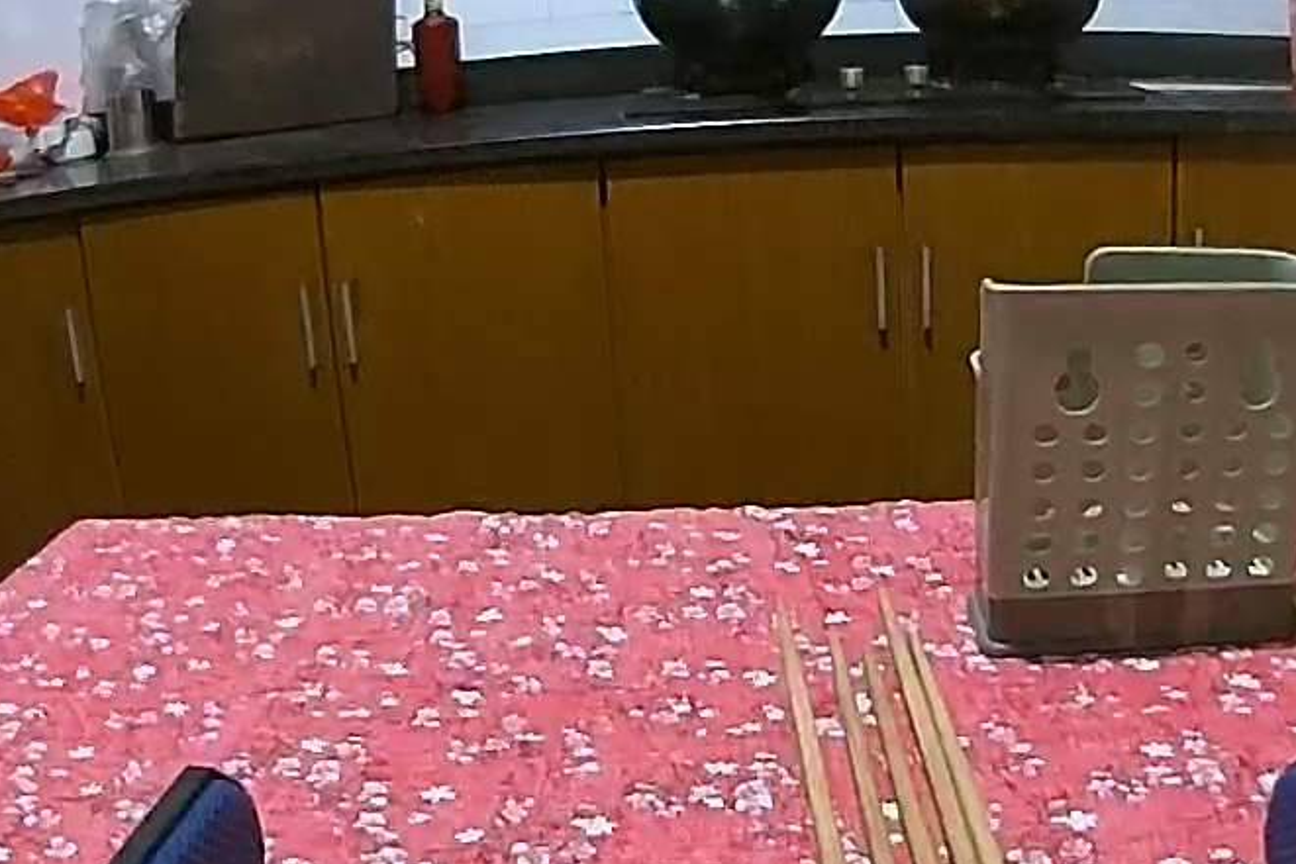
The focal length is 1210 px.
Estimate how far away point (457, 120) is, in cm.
177.1
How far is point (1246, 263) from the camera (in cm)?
45.2
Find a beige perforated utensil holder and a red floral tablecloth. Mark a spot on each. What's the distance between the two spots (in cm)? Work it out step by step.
Beige perforated utensil holder: pixel (1153, 455), depth: about 42.5 cm
Red floral tablecloth: pixel (473, 817), depth: about 35.9 cm
Offset in the image plane: about 25.8 cm
Depth offset = 42.5 - 35.9 = 6.6 cm
Straight-line distance = sqrt(offset in the image plane^2 + depth offset^2) = sqrt(25.8^2 + 6.6^2) = 26.6 cm
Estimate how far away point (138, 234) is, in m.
1.49
